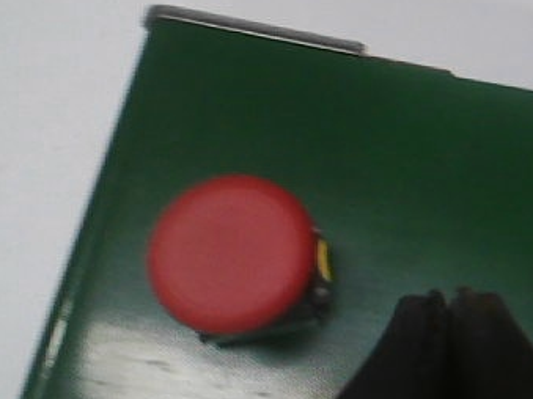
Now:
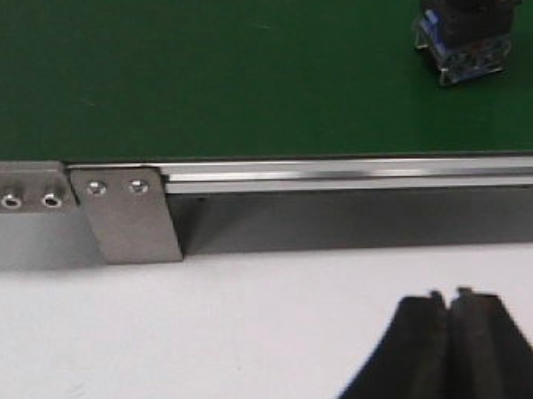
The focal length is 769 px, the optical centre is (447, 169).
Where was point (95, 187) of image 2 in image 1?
out of view
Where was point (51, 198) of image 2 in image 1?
out of view
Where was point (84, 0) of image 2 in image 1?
[301, 186]
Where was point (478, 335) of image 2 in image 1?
on the gripper
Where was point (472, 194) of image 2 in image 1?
out of view
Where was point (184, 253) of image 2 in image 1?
out of view
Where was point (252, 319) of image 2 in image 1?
out of view
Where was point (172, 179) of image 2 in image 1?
out of view
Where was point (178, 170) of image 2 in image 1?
out of view
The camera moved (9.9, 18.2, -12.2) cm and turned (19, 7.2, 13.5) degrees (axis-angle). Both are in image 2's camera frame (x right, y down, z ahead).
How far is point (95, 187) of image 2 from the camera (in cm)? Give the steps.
In image 1: out of view, so can't triangulate
Depth ≈ 30.6 cm
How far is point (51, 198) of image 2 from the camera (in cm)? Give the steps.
In image 1: out of view, so can't triangulate
Depth ≈ 30.5 cm
